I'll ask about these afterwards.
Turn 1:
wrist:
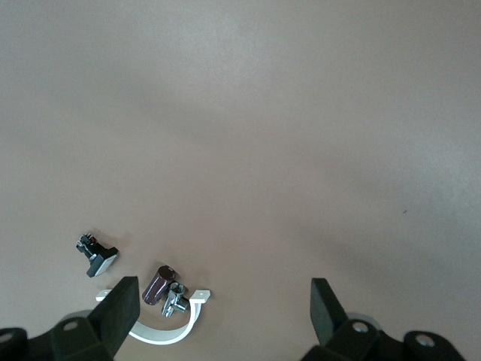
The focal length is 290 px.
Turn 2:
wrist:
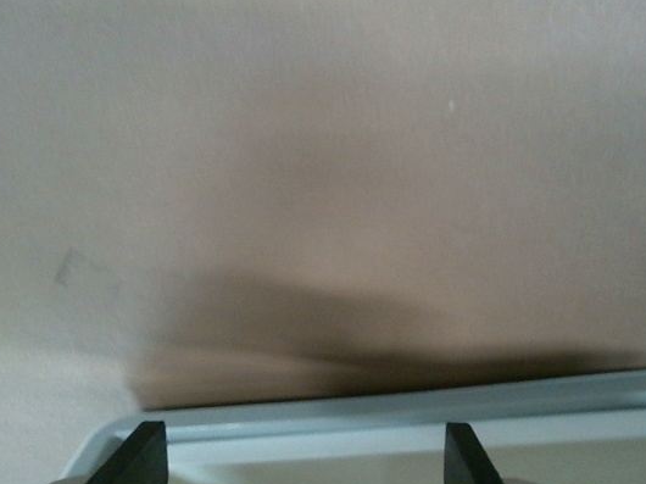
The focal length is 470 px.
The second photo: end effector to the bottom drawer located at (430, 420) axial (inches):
1.0
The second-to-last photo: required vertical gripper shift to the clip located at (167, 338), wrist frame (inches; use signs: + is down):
8.8
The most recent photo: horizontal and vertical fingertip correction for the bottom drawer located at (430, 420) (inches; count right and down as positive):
1.9, 0.0
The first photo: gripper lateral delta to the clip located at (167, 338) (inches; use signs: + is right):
-4.5
